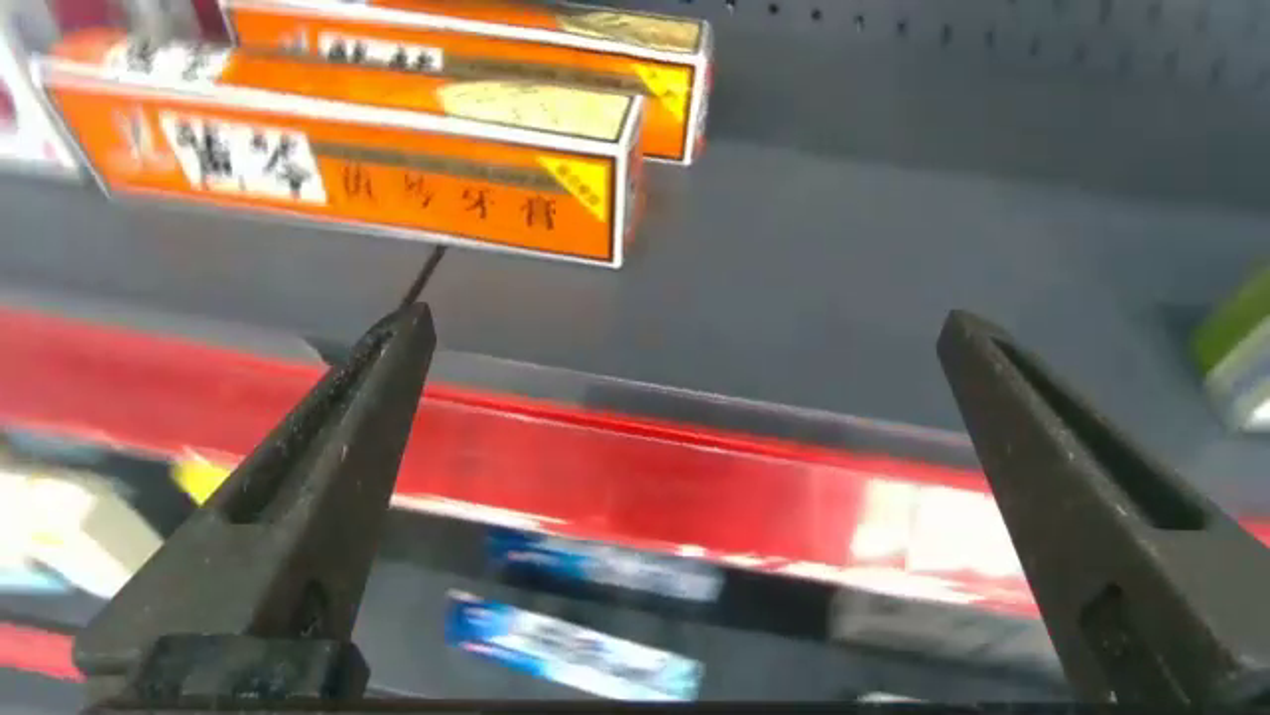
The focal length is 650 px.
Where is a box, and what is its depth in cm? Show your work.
Pixel: (602, 48)
Edge pixels: (231, 32), (707, 94)
Apparent size = √((707 - 231)² + (94 - 32)²) = 480 px
Physical size ≈ 19.8 cm
Depth = focal length × physical size / apparent size = 650 × 19.8 / 480 = 26.8 cm
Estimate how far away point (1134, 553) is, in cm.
7.5
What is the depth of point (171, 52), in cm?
22.0
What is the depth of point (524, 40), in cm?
25.7
